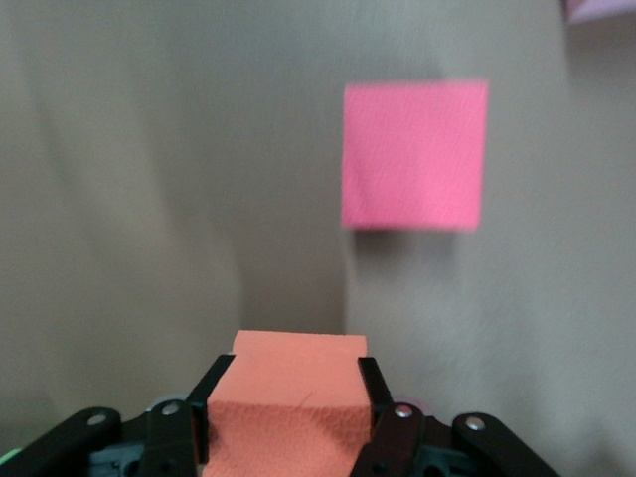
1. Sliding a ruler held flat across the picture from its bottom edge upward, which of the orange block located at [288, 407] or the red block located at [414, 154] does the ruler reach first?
the orange block
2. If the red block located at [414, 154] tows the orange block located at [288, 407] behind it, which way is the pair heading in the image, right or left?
right
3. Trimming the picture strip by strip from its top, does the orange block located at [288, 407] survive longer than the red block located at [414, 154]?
yes
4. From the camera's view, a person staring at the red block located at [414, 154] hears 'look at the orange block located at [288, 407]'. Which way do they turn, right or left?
left
